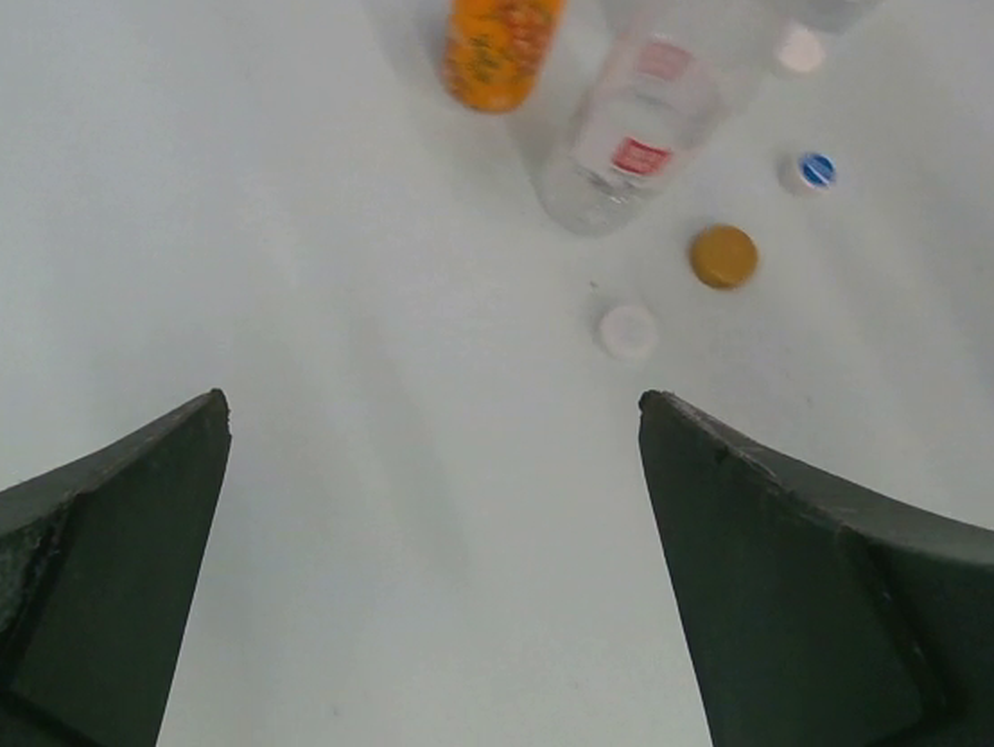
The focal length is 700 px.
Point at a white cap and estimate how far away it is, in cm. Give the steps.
Location: (627, 329)
Opposite edges: (608, 311), (649, 352)
Span in the image = sqrt((649 - 608)**2 + (352 - 311)**2) = 58 px
Physical span ~ 3.3 cm
Depth = focal length * physical span / span in the image = 700 * 3.3 / 58 = 39.8 cm
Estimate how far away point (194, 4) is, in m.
0.449
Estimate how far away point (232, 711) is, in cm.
32.7
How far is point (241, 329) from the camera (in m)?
0.385
